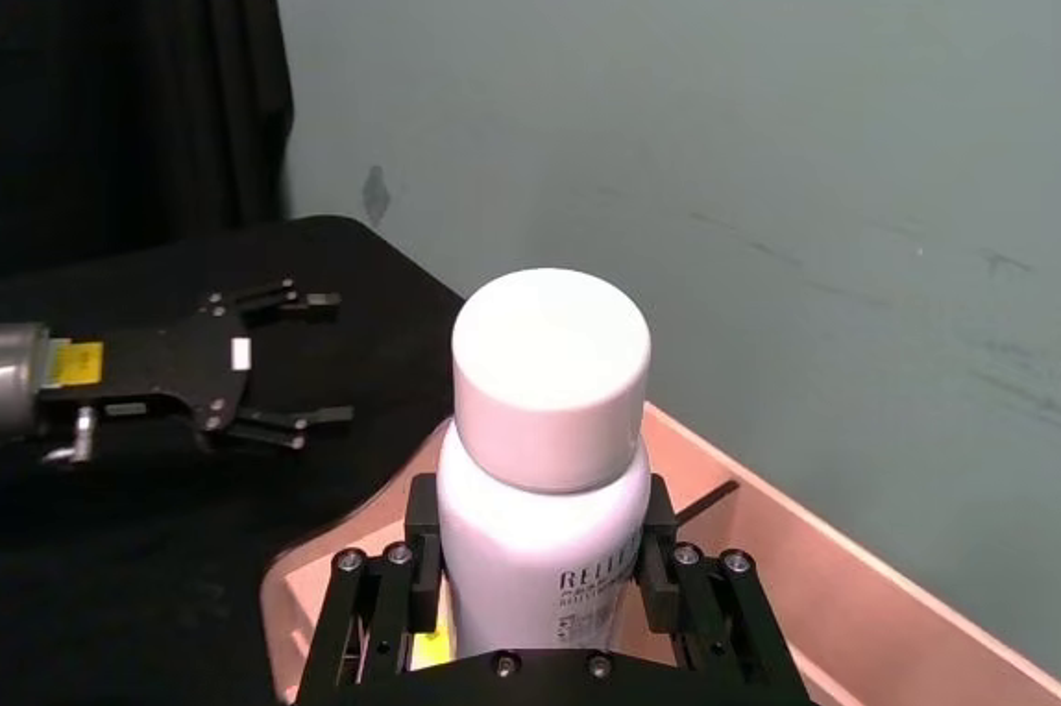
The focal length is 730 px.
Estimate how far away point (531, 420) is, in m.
0.11
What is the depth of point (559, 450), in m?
0.12
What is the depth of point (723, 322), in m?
0.48
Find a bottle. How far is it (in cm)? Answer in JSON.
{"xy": [542, 461], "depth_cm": 11.8}
